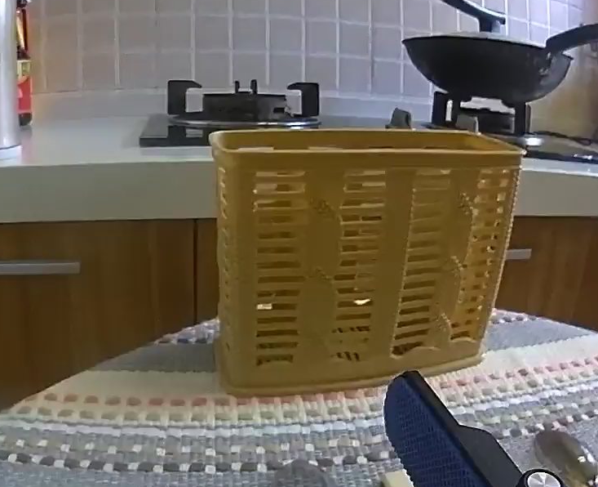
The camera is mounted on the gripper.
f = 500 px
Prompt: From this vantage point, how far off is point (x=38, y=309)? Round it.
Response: ~41 cm

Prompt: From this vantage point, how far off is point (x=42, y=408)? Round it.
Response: ~25 cm

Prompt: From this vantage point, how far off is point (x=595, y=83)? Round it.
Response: ~117 cm

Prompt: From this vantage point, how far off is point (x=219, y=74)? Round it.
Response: ~94 cm

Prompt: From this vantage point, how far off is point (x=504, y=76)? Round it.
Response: ~70 cm

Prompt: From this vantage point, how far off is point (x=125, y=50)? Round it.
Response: ~88 cm

